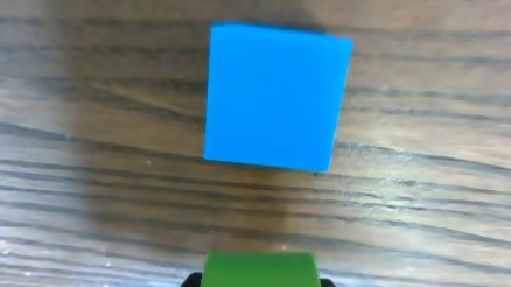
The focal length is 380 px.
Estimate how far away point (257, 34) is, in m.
0.071
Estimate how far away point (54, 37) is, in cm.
9.3
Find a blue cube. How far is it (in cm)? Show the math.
Position in the image: (277, 67)
Edges: (268, 166), (283, 29)
Apparent size = sqrt((283 - 268)**2 + (166 - 29)**2) = 138 px
Physical size ~ 2.7 cm
Distance from the camera = focal length * physical size / apparent size = 380 * 2.7 / 138 = 7.4 cm
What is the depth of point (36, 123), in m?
0.102
